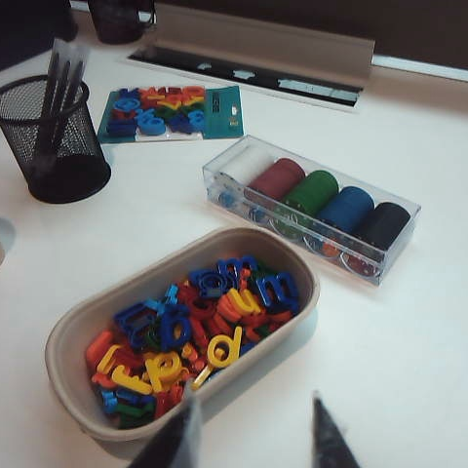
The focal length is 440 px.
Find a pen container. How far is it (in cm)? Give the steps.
Pixel: (57, 150)
Edges: (30, 77), (64, 201)
Apparent size = √((64 - 30)² + (201 - 77)²) = 129 px
True size ≈ 12.7 cm
Depth = focal length · true size / apparent size = 440 · 12.7 / 129 = 43.3 cm
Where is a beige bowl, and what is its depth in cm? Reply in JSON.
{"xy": [73, 331], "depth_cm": 30.7}
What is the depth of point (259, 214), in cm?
43.6
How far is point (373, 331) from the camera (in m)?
0.36
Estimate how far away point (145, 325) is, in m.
0.33
